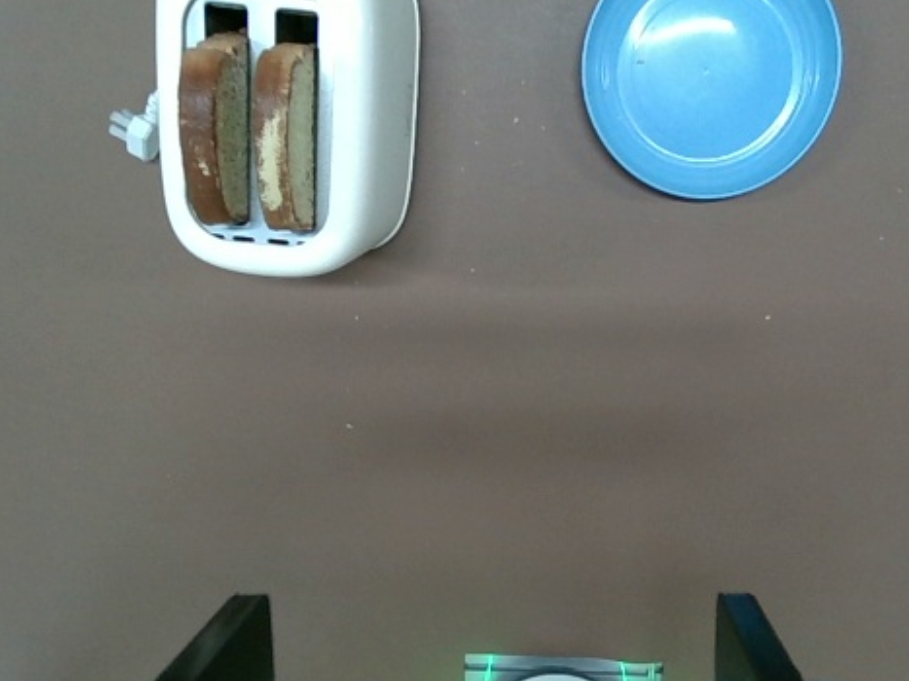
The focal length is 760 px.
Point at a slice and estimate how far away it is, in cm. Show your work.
Pixel: (215, 67)
Edges: (214, 35), (214, 222)
Size in pixels = 222 - 35 = 187 px
Actual size ≈ 10.3 cm
Distance from the camera = focal length × actual size / size in pixels = 760 × 10.3 / 187 = 41.9 cm
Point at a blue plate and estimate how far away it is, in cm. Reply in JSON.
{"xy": [713, 57], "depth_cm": 58.9}
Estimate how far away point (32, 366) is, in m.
0.66
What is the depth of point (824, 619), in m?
0.73
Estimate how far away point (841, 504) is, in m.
0.70
